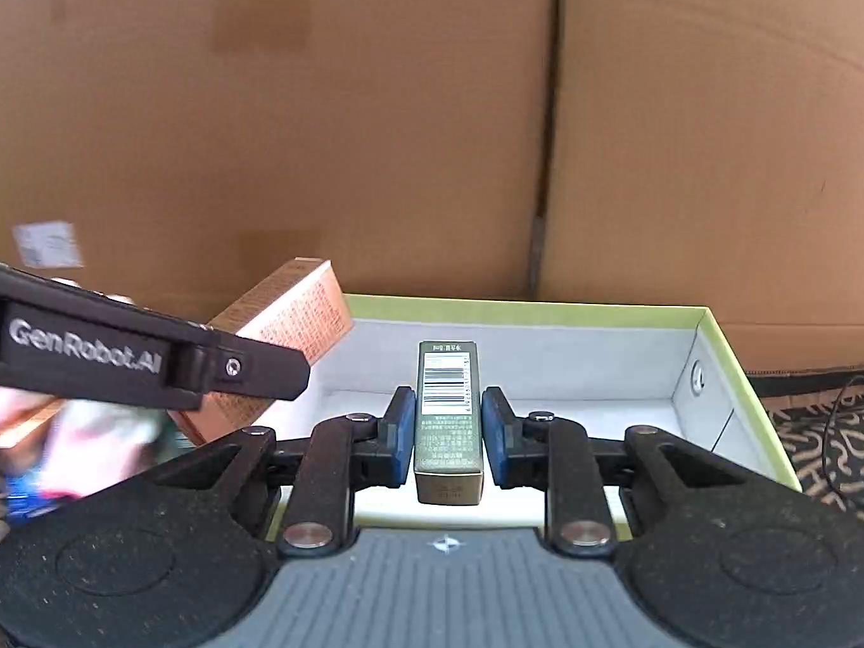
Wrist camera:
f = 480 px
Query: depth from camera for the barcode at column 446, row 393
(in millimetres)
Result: 127 millimetres
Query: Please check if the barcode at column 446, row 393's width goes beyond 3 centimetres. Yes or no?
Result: no
